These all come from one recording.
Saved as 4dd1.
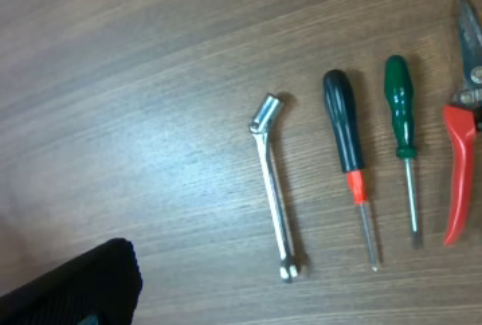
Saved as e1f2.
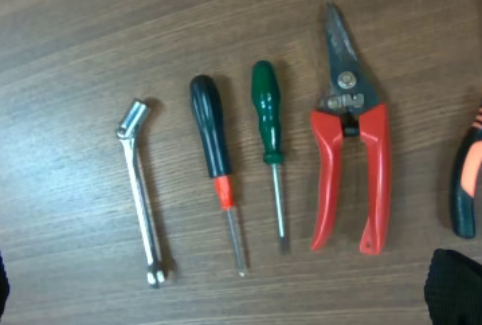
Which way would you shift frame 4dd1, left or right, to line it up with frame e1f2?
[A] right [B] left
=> [B] left
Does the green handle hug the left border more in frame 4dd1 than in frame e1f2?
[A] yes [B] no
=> [B] no
